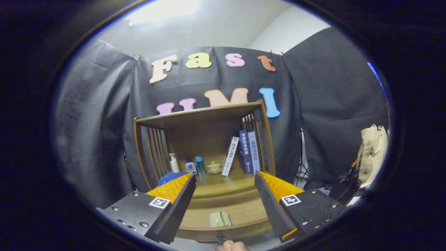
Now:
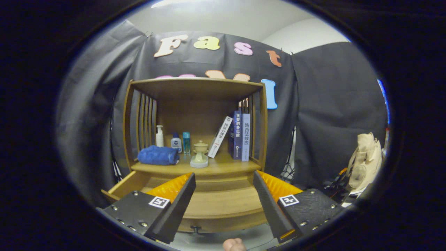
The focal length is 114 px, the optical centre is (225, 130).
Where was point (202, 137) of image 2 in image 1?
[213, 158]
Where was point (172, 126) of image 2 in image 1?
[183, 151]
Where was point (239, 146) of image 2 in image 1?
[249, 162]
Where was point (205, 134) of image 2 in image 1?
[216, 155]
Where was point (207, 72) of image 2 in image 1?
[205, 93]
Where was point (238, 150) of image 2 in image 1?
[249, 165]
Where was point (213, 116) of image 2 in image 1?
[220, 136]
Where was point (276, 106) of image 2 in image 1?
[278, 112]
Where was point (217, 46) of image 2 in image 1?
[209, 63]
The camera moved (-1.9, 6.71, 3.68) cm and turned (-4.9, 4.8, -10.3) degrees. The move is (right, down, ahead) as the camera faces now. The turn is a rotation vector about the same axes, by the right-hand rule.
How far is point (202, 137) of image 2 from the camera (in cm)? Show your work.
Same point in image 1: (213, 158)
Lens distortion: too large to triangulate
Depth ~ 72.3 cm
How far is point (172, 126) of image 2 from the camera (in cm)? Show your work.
Same point in image 1: (183, 151)
Lens distortion: too large to triangulate
Depth ~ 67.5 cm
